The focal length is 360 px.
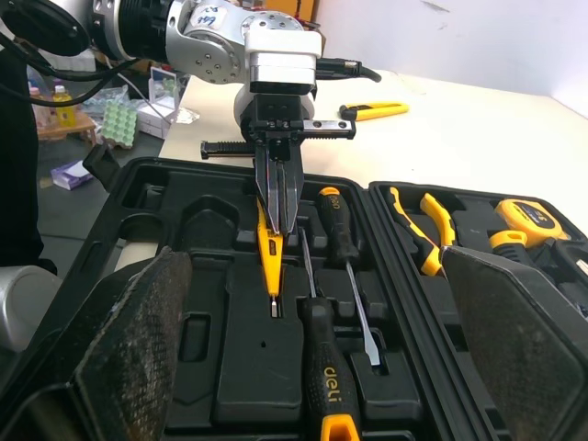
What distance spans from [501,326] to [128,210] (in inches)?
8.99

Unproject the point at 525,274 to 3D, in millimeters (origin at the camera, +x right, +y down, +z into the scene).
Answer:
(45, 11, 70)

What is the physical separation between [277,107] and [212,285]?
5.19 inches

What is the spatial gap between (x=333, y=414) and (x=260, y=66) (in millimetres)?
195

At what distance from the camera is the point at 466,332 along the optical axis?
8.8cm

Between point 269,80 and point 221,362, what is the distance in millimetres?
163

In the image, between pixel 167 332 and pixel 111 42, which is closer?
pixel 167 332

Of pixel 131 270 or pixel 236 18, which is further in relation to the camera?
pixel 236 18

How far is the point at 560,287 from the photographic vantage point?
25.5cm

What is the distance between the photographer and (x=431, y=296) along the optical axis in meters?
0.23

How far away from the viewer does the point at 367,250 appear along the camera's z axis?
10.04 inches

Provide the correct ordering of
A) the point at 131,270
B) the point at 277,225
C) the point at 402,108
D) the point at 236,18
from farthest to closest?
the point at 402,108 → the point at 236,18 → the point at 277,225 → the point at 131,270

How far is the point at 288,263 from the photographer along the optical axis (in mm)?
248

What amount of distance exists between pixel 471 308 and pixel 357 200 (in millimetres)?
217

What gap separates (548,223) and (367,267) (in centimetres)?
18.6

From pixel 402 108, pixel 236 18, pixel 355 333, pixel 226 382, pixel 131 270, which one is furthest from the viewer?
pixel 402 108

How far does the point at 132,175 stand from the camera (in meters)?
0.27

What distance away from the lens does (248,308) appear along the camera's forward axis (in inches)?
7.91

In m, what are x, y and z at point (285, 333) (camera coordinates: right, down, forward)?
(-0.005, 0.060, 0.193)

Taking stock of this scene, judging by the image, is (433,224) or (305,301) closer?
(305,301)

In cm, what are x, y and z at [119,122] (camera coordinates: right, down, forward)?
(-80.2, -44.6, 164.7)

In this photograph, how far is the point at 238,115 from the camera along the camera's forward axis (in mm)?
298

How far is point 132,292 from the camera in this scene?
6.8 cm
